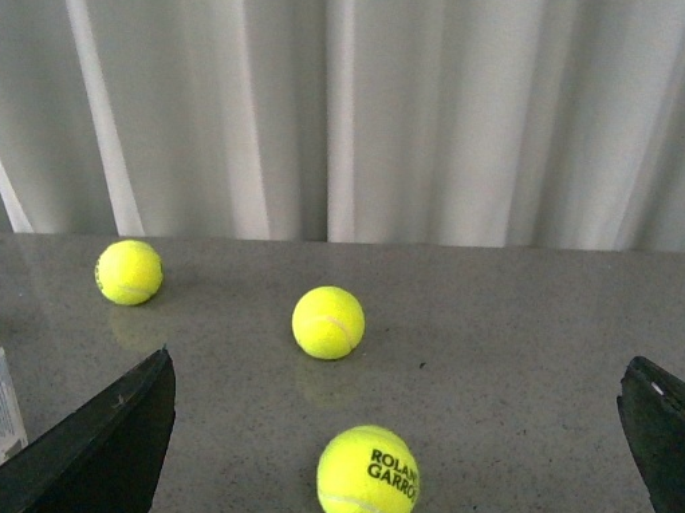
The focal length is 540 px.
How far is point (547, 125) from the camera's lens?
0.64m

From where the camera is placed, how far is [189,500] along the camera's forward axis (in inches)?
15.06

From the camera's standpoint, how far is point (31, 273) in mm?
634

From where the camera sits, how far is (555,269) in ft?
2.14

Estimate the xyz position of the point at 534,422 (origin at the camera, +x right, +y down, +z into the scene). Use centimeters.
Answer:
(16.0, 13.9, 44.5)

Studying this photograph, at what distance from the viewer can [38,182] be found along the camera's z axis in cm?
69.1

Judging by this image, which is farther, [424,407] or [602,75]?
[602,75]

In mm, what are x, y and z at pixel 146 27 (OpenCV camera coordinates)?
(-217, -254, 585)

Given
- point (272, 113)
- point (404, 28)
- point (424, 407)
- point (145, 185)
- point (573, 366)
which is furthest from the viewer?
point (145, 185)

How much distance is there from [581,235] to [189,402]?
20.80 inches

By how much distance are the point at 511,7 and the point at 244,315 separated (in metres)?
0.42

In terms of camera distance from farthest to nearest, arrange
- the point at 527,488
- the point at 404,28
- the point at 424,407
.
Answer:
the point at 404,28, the point at 424,407, the point at 527,488

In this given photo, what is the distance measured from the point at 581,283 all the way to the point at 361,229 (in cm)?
27.4

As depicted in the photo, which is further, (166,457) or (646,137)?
(646,137)

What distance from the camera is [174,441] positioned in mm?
426

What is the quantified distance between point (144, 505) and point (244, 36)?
0.55m

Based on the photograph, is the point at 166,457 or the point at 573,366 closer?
the point at 166,457

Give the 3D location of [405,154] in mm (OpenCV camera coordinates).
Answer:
(78, -126, 659)

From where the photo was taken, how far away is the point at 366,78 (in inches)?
22.92

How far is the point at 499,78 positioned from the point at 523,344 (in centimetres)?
29.0

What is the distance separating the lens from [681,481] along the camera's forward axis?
8.3cm

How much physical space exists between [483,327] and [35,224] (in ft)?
1.94

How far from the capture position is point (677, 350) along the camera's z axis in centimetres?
52.4
